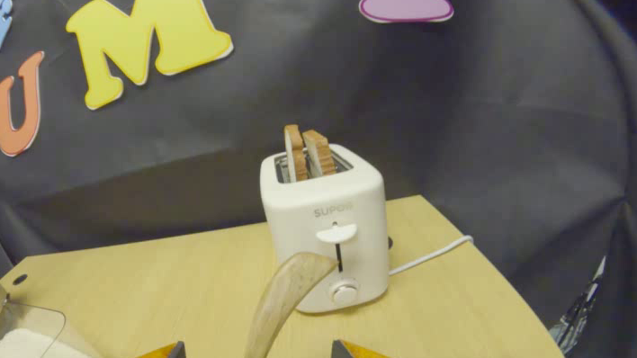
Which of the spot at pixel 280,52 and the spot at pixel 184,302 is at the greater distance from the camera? the spot at pixel 280,52
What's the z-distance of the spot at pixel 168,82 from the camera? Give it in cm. 48 centimetres
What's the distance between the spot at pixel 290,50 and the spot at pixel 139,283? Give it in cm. 51 centimetres
